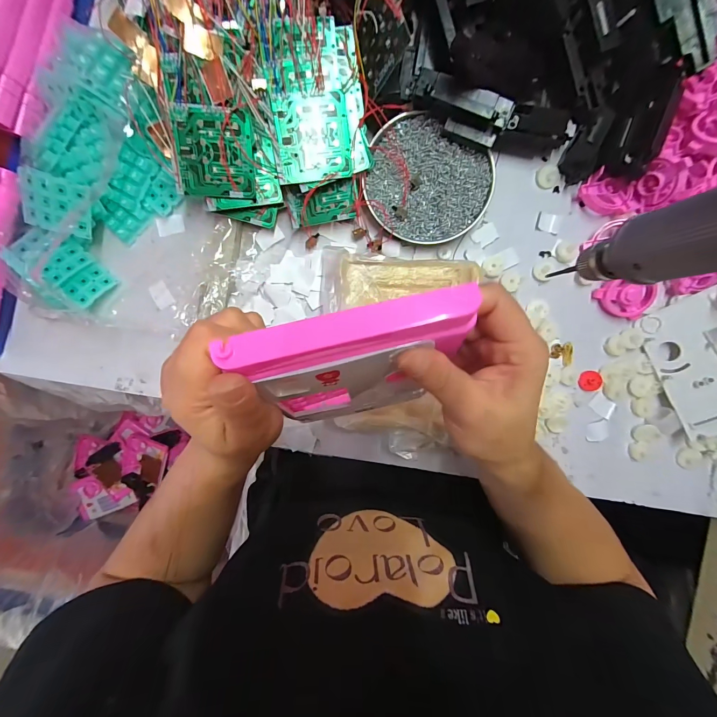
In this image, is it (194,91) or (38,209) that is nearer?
(194,91)

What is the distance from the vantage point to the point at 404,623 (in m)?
0.194

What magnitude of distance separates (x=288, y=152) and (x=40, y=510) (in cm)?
114.2

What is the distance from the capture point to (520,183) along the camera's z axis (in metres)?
0.353

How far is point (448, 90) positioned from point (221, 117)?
21.1cm

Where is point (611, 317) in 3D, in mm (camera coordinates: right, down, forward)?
(289, -47, 357)

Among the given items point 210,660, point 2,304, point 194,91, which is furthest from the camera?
point 2,304

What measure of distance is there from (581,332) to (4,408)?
3.637ft

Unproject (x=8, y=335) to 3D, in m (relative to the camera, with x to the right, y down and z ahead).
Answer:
(-0.400, -0.027, 0.359)

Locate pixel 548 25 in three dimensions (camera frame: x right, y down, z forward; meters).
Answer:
(0.173, -0.303, 0.285)

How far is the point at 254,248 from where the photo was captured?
0.353 metres

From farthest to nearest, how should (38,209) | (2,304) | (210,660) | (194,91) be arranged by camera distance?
(2,304) → (38,209) → (194,91) → (210,660)

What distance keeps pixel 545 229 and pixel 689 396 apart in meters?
0.239

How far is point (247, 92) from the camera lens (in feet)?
0.918

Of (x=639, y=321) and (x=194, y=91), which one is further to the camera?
(x=639, y=321)

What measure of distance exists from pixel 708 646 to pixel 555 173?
588 mm

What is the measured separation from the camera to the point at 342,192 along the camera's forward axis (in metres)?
0.328

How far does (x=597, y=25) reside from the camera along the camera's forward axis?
278 mm

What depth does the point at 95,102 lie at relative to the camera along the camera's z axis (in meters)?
0.299

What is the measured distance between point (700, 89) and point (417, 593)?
0.523m

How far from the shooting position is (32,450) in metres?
0.952

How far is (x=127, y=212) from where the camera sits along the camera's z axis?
337mm

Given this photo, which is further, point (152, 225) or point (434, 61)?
point (152, 225)
